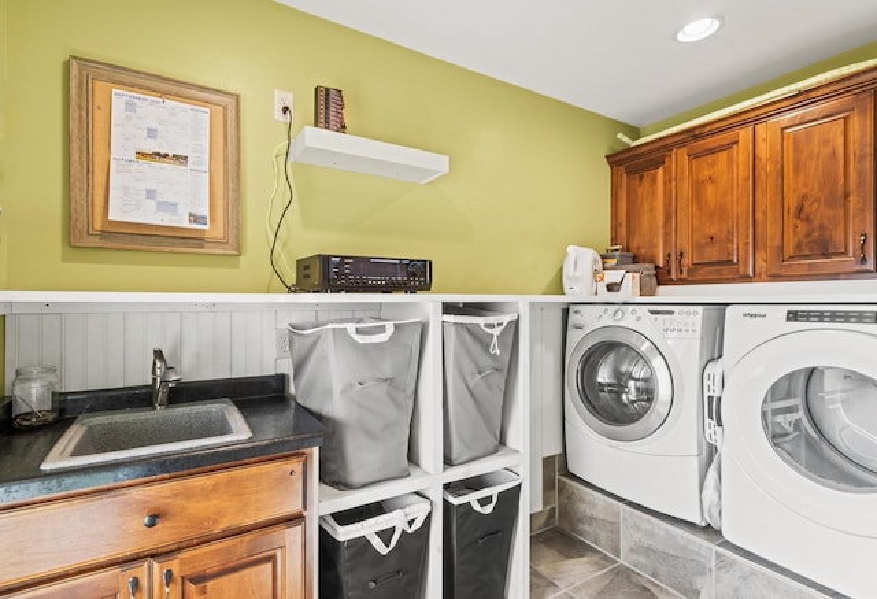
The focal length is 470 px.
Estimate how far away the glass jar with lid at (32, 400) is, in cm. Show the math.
Opposite edges: (34, 366), (34, 427)
Actual size ~ 18.4 cm
Size in the image = 427 - 366 = 61 px
Distance from the camera = focal length * actual size / size in the image = 470 * 18.4 / 61 = 141.8 cm
